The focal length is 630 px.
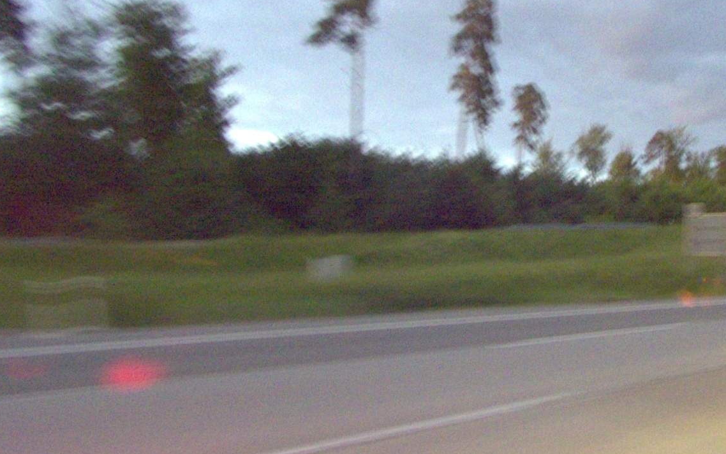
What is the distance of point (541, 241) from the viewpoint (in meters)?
50.7

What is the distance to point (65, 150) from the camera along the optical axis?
5022 centimetres

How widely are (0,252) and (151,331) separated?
20.5 m

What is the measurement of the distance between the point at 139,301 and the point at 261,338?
6.66m

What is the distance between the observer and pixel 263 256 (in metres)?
36.5

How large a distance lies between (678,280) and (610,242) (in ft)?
80.0

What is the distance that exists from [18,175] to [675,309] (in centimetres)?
5140

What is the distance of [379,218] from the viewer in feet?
194

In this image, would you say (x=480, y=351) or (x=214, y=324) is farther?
(x=214, y=324)

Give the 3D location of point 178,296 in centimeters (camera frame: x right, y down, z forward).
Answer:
(-507, 190, 1861)

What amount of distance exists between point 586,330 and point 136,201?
42.9 m

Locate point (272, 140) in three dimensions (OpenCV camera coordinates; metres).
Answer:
(-7.76, -7.29, 58.16)

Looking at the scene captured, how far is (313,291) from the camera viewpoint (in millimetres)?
20079

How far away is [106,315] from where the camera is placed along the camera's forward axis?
1745 cm

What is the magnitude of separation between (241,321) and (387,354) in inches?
289

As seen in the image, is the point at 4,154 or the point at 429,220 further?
the point at 429,220

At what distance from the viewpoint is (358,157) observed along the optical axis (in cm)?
6501

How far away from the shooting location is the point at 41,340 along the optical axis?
42.3 ft

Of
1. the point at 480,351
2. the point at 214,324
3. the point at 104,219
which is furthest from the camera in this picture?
the point at 104,219

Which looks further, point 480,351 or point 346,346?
point 346,346

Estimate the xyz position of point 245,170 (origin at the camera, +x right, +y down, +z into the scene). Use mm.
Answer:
(-10550, -4980, 60996)

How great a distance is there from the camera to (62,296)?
59.0 feet

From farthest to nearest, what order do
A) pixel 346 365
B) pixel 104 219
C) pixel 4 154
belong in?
pixel 4 154, pixel 104 219, pixel 346 365
